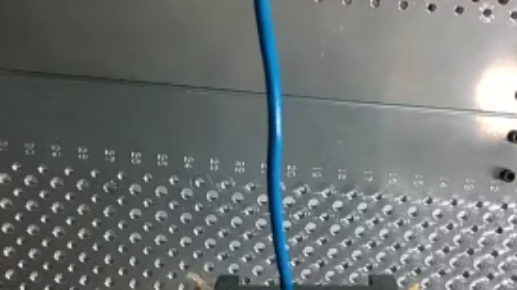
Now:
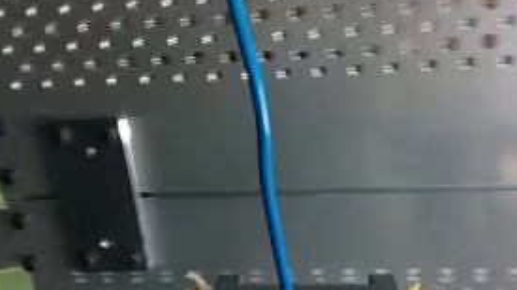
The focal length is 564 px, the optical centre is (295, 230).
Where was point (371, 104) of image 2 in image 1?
[157, 12]
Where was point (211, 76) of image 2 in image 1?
out of view
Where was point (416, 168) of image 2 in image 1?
[191, 70]
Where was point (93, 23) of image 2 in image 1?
out of view
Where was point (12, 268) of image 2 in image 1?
out of view
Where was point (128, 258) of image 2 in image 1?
out of view
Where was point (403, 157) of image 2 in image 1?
[181, 60]
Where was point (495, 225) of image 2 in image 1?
[251, 125]
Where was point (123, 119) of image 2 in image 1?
out of view
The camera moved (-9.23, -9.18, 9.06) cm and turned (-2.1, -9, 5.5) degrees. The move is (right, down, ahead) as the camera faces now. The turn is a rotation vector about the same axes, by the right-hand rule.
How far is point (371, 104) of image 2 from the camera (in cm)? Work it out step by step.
Match in image 1: (157, 12)
Lens distortion: small
Without the rotation = (157, 12) rotated by (2.1, 9, -5.5) degrees = (226, 4)
Shift in x = 226 - 371 = -145 px
Pixels from centre = 226 - 295 = -69 px
Depth = (focal length * move right - pixels from centre * move ahead) / shift = (564 * (-9.23) - (-69) * 9.06) / (-145) = (-5205.72 - (-625.14)) / (-145) = -4580.58 / (-145) = 31.6 cm
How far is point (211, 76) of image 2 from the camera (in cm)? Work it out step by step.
Match in image 1: out of view, so can't triangulate
Estimated depth ≈ 32.6 cm
